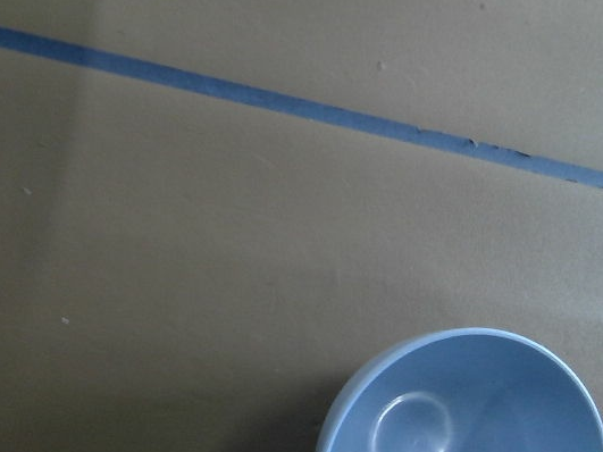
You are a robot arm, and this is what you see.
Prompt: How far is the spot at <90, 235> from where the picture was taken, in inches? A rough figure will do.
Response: It's about 10 in away.

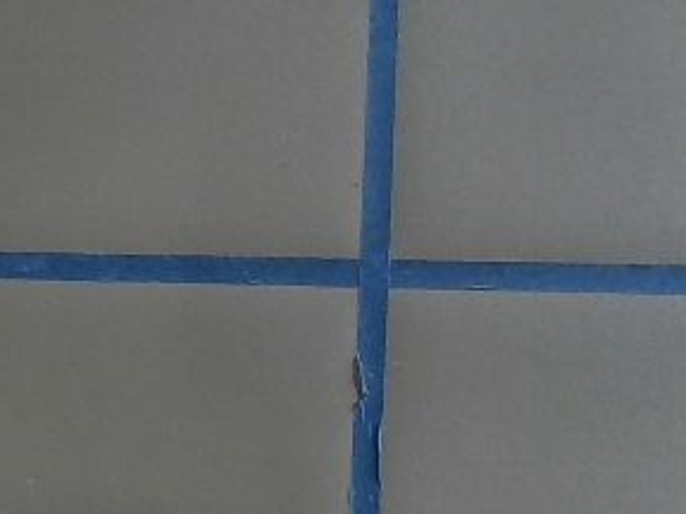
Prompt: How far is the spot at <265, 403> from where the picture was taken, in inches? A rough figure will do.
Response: It's about 15 in away.

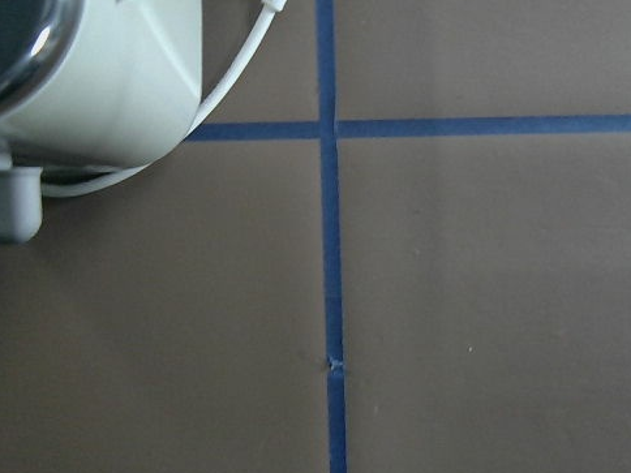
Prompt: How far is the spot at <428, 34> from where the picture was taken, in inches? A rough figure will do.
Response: It's about 13 in away.

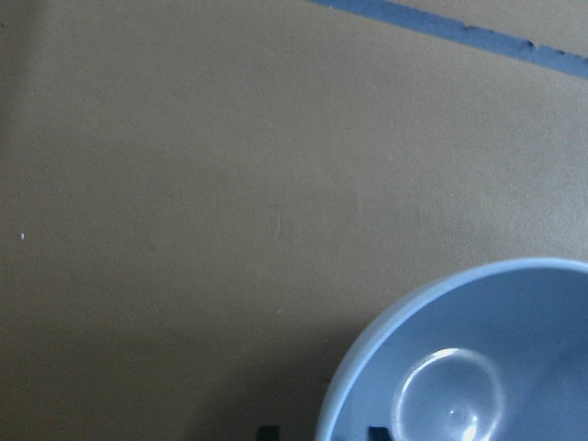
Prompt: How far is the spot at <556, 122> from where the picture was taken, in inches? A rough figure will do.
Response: It's about 8 in away.

